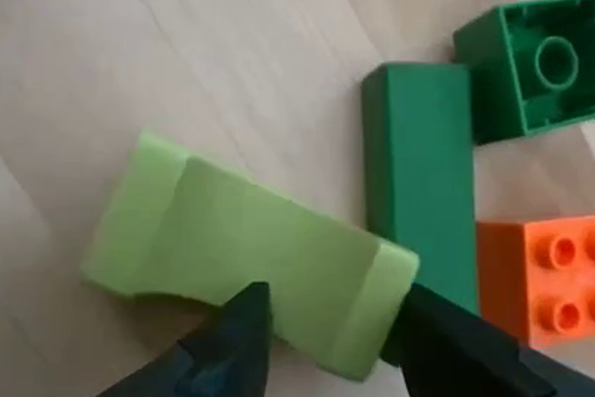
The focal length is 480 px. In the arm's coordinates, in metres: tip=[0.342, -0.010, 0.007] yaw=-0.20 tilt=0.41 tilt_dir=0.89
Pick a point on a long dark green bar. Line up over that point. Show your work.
Long dark green bar: at (420, 182)
Spot straight below the gripper: (340, 308)
Gap right in the image ≈ 0.021 m
Gap up in the image ≈ 0.030 m
Image right, in the arm's axes = (cos(yaw), sin(yaw)) = (cos(-0.20), sin(-0.20)) = (0.980, -0.199)
Image up, in the arm's axes = (-sin(yaw), cos(yaw)) = (0.199, 0.980)
Move = gap right · image right + gap up · image up = 0.021 · (0.980, -0.199) + 0.030 · (0.199, 0.980) = (0.027, 0.025) m
New position = tip + move = (0.342, -0.010) + (0.027, 0.025) = (0.369, 0.015) m
Length of the move = √(0.027² + 0.025²) = 0.037 m
Lined up to begin with (within 0.02 m)? 0.037 ≥ 0.02, so no
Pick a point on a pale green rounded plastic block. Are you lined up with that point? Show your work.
Pale green rounded plastic block: at (248, 267)
Spot straight below the gripper: (340, 308)
Gap right in the image ≈ -0.021 m
Gap up in the image ≈ 0.010 m
Image right, in the arm's axes = (cos(yaw), sin(yaw)) = (cos(-0.20), sin(-0.20)) = (0.980, -0.199)
Image up, in the arm's axes = (-sin(yaw), cos(yaw)) = (0.199, 0.980)
Move = gap right · image right + gap up · image up = -0.021 · (0.980, -0.199) + 0.010 · (0.199, 0.980) = (-0.019, 0.014) m
New position = tip + move = (0.342, -0.010) + (-0.019, 0.014) = (0.323, 0.004) m
Length of the move = √((-0.019)² + 0.014²) = 0.024 m
Lined up (within 0.02 m)? 0.024 ≥ 0.02, so no
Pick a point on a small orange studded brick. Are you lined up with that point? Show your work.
Small orange studded brick: at (554, 279)
Spot straight below the gripper: (340, 308)
Gap right in the image ≈ 0.057 m
Gap up in the image ≈ 0.005 m
Image right, in the arm's axes = (cos(yaw), sin(yaw)) = (cos(-0.20), sin(-0.20)) = (0.980, -0.199)
Image up, in the arm's axes = (-sin(yaw), cos(yaw)) = (0.199, 0.980)
Move = gap right · image right + gap up · image up = 0.057 · (0.980, -0.199) + 0.005 · (0.199, 0.980) = (0.057, -0.006) m
New position = tip + move = (0.342, -0.010) + (0.057, -0.006) = (0.399, -0.016) m
Length of the move = √(0.057² + (-0.006)²) = 0.057 m
Lined up (within 0.02 m)? 0.057 ≥ 0.02, so no
